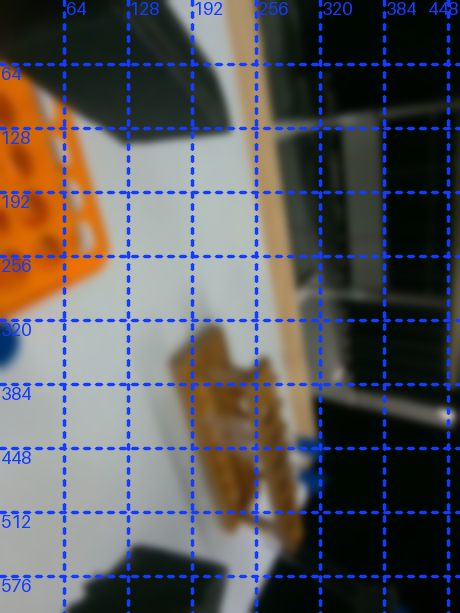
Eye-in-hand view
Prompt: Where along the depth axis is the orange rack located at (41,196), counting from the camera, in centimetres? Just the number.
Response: 20.6

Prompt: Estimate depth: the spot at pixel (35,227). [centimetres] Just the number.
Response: 20.5

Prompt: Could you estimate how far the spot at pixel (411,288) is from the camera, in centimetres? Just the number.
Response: 223.3

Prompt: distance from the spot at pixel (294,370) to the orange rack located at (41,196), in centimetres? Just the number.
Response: 50.3

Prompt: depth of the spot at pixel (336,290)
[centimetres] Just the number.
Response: 195.7

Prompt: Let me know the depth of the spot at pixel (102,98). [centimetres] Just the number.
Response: 7.2

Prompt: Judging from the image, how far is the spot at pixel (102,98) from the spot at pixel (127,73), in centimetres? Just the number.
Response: 0.9

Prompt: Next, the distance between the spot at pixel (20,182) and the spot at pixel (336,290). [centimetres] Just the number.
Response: 186.1

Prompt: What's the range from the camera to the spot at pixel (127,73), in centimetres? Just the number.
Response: 6.5

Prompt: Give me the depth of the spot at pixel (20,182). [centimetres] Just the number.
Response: 19.6

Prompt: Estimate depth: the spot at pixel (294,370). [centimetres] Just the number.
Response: 64.4

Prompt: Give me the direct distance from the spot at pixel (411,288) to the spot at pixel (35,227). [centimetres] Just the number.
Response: 229.3

